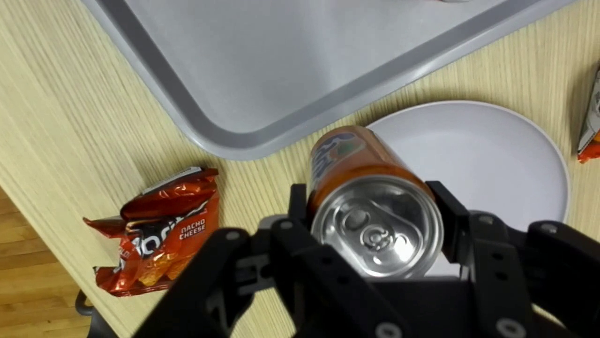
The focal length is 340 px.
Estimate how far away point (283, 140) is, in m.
0.29
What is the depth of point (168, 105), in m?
0.28
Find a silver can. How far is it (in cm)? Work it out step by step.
Position in the image: (378, 217)
Edges: (336, 188), (432, 264)
Apparent span = √((432 − 336)² + (264 − 188)²) = 122 px
Physical span ≈ 4.9 cm
Distance from the camera = focal length × physical span / apparent span = 340 × 4.9 / 122 = 13.7 cm
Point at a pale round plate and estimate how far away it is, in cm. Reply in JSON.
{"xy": [469, 146], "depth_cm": 31.5}
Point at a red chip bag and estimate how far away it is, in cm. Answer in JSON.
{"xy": [165, 224], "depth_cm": 27.4}
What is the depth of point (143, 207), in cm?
27.7
